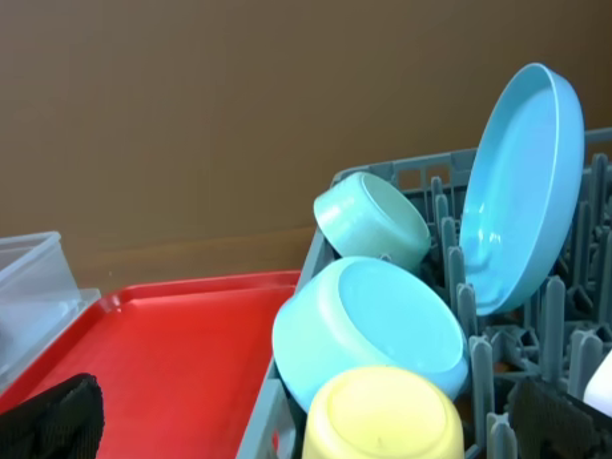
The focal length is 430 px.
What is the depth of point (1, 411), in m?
0.401
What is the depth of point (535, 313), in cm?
34.6
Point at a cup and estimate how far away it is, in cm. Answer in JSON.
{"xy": [371, 224], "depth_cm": 36.6}
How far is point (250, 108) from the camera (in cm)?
60.1
